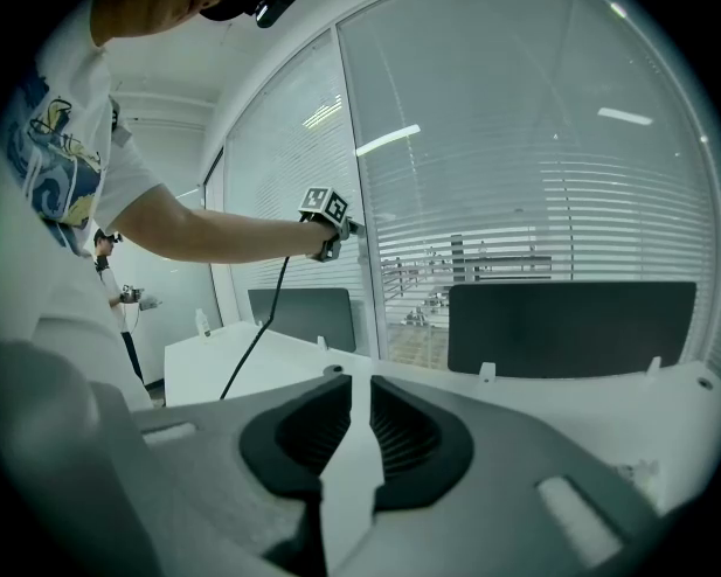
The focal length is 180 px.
Need depth of point (362, 297) from the camera. Give it in centimetres.
55.5

Does point (254, 379) appear deeper in the image than point (298, 342)? Answer yes or no.
no

Looking at this photo, is point (296, 169) or point (512, 210) farther from where the picture was taken?
point (296, 169)

